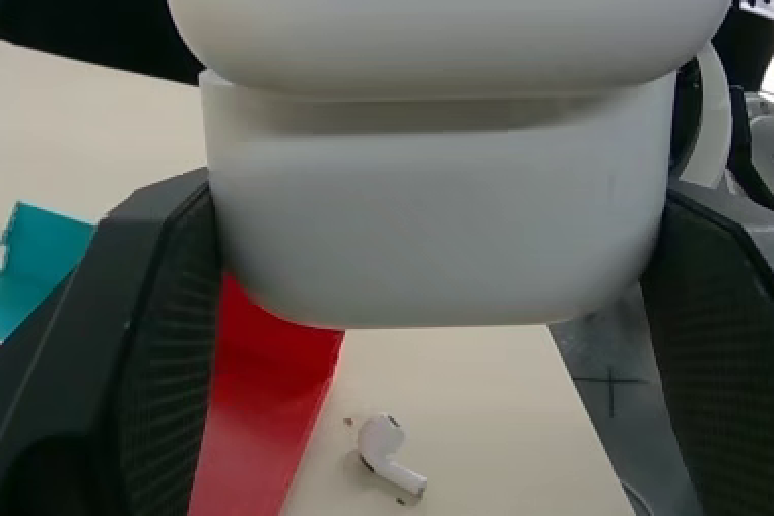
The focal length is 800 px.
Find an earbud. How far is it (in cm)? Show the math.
Pixel: (380, 445)
Edges: (370, 418), (402, 488)
Size in the image = sqrt((402 - 370)**2 + (488 - 418)**2) = 77 px
Actual size ~ 2.6 cm
Depth = focal length * actual size / size in the image = 800 * 2.6 / 77 = 27.0 cm
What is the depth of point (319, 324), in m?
0.090
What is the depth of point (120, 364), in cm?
6.2
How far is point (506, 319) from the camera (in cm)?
8.8
